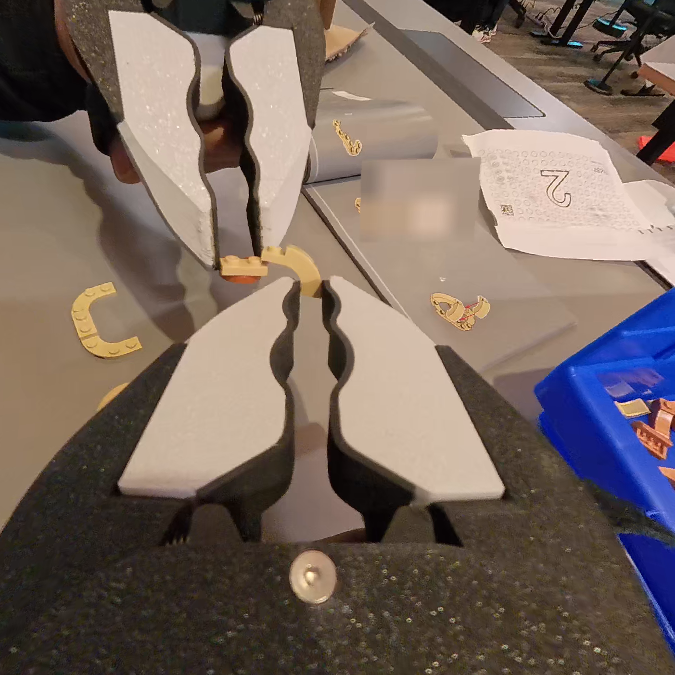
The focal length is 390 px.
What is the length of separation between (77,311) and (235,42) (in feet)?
0.485

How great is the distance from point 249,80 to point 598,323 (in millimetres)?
283

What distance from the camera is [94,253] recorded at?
0.216 meters

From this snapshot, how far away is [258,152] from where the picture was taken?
0.135 m

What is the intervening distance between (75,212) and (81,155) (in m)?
0.062

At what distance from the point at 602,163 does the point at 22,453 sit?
505mm

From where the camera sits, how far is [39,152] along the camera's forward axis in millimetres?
250

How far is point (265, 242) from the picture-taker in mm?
137

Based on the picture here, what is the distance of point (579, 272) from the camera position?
1.062ft

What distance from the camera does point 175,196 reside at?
0.407 ft

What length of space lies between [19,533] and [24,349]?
0.163 metres

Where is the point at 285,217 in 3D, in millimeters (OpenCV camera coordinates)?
(-20, -46, 142)

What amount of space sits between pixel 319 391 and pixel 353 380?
12.3cm

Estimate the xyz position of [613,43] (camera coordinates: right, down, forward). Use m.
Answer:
(2.767, -2.998, 3.914)

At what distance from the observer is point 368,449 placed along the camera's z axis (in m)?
0.072

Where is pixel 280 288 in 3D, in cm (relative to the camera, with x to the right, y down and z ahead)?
(-1.8, -1.5, 11.5)

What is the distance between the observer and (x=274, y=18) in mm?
142

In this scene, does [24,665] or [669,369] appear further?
[669,369]

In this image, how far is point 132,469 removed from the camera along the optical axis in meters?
0.066
